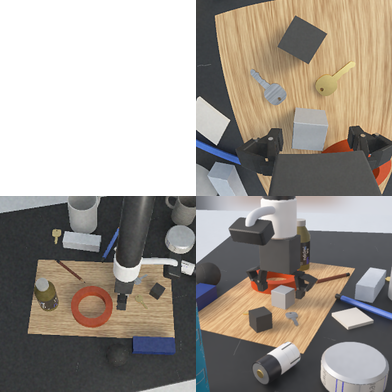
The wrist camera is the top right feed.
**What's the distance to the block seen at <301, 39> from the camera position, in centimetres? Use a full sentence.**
From the viewpoint of this photo, the block seen at <301, 39> is 11.5 cm away.

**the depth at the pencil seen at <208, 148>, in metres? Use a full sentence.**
The estimated depth of the pencil seen at <208, 148> from the camera is 0.200 m.

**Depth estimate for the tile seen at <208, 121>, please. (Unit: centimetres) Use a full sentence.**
Along the camera's viewing axis, the tile seen at <208, 121> is 18.3 cm out.

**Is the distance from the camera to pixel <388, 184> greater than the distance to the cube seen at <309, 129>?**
Yep

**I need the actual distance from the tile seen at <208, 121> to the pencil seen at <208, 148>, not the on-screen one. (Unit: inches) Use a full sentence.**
A straight line from the tile seen at <208, 121> to the pencil seen at <208, 148> would be 2.0 in long.

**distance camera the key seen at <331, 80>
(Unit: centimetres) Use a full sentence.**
Measured from the camera, the key seen at <331, 80> is 15.2 cm away.

